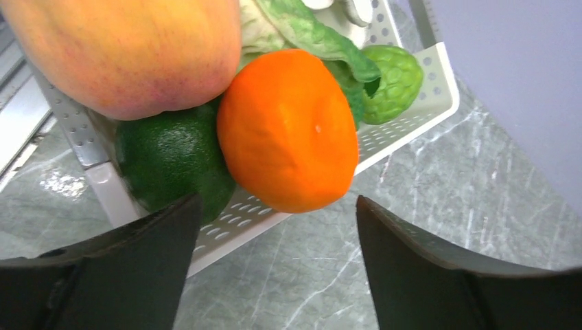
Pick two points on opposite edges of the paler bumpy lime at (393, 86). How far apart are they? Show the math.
Actual size ≈ 6.3 cm
Edges: (393, 46), (393, 118)
Size in pixels = 118 - 46 = 72 px
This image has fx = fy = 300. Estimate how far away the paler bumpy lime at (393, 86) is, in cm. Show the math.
Distance = focal length × actual size / size in pixels = 300 × 6.3 / 72 = 26.2 cm
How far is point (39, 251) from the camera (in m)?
0.179
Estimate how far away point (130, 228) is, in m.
0.097
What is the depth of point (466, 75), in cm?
43.6
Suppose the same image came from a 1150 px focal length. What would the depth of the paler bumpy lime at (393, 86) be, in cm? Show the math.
Distance = focal length × actual size / size in pixels = 1150 × 6.3 / 72 = 100.6 cm
